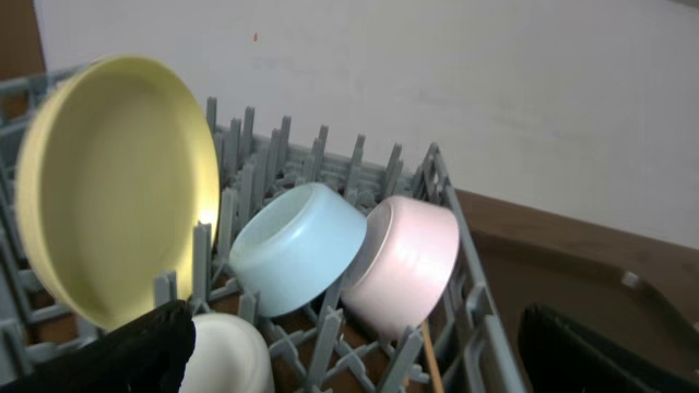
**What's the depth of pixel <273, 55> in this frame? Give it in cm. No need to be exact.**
56 cm

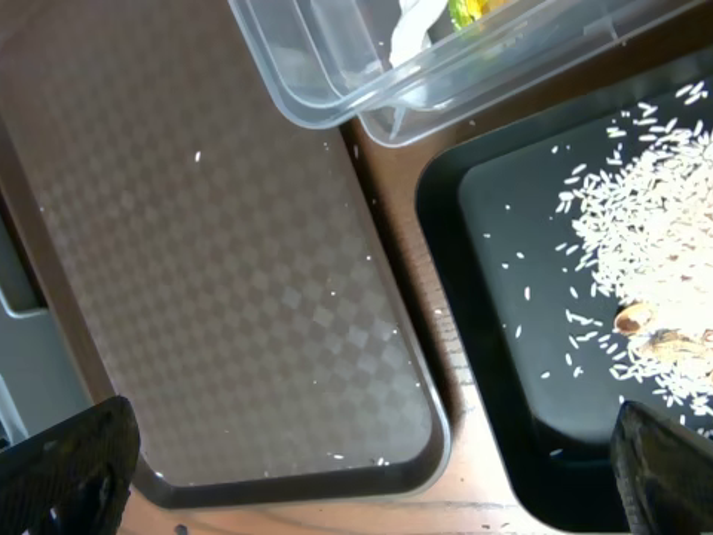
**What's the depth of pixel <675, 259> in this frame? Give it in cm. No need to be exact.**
21 cm

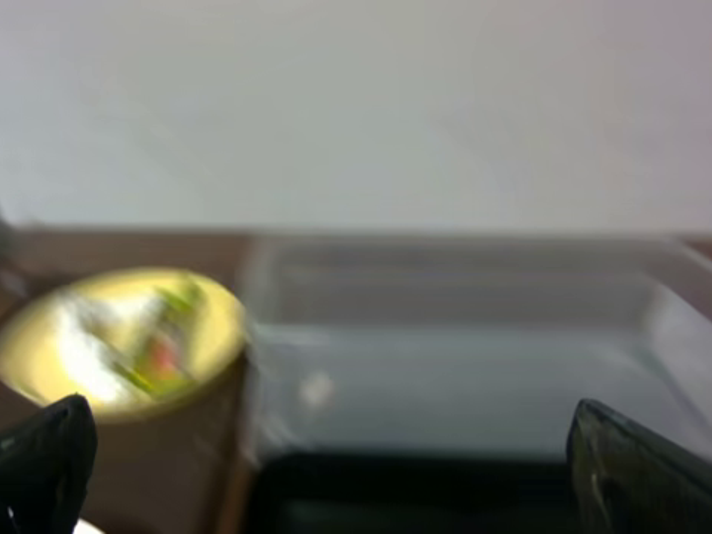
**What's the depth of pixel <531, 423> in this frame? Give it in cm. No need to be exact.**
34 cm

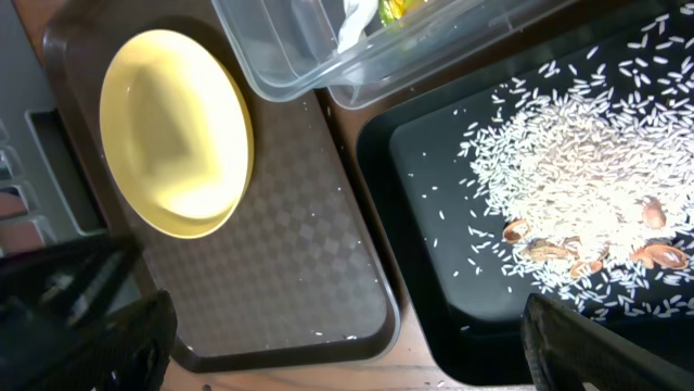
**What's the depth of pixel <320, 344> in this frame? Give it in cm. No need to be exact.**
32 cm

